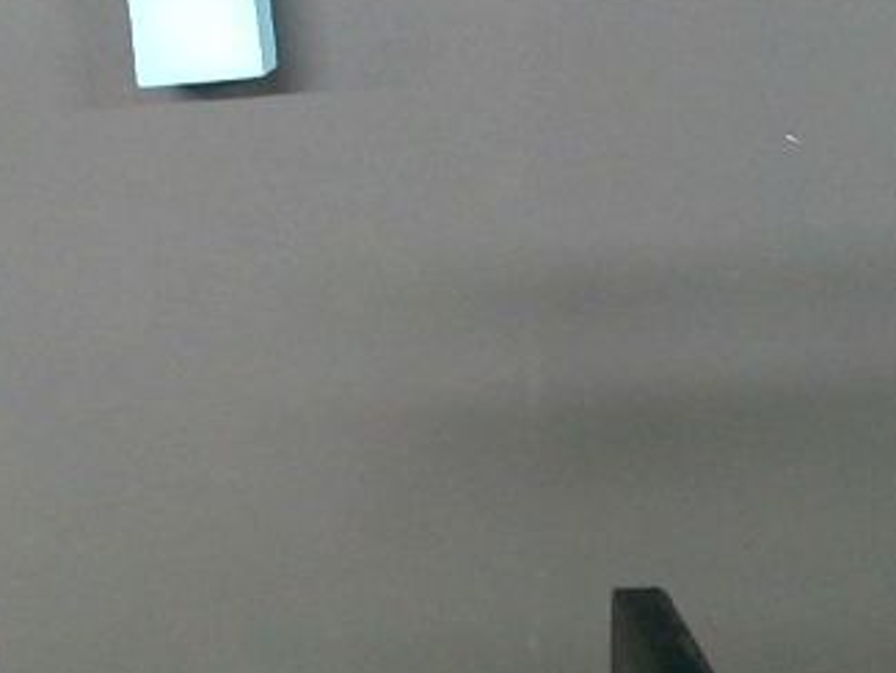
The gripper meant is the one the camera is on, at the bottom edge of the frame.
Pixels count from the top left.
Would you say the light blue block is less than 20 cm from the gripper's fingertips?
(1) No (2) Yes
1
